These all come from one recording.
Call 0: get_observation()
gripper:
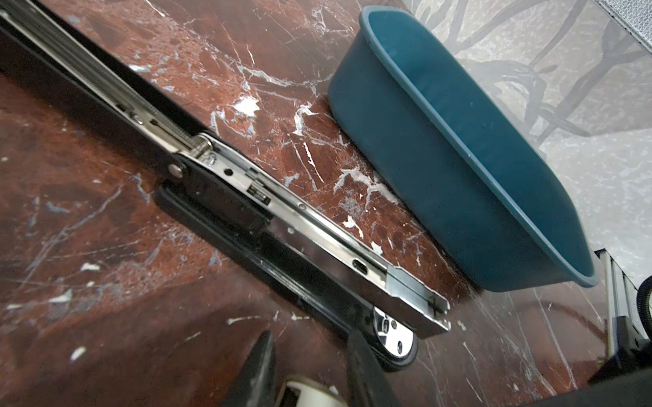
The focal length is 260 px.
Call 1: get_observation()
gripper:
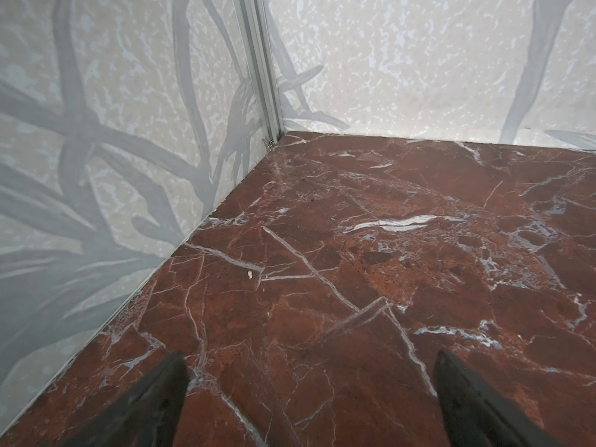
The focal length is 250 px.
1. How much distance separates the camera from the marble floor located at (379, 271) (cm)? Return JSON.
{"estimate_cm": 22.3}
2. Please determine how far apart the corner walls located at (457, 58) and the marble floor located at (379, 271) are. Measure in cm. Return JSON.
{"estimate_cm": 31.1}
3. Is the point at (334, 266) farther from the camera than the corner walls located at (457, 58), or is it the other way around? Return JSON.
{"estimate": "corner walls located at (457, 58)"}
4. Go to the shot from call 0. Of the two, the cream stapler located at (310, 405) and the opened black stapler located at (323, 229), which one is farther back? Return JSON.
{"estimate": "opened black stapler"}
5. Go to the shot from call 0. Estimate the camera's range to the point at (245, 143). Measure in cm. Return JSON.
{"estimate_cm": 15.7}
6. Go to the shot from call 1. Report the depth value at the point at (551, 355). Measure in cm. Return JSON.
{"estimate_cm": 15.7}
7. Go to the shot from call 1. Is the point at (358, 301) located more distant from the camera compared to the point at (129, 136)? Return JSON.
{"estimate": false}
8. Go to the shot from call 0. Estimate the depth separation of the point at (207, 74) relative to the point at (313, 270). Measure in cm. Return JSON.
{"estimate_cm": 4.0}
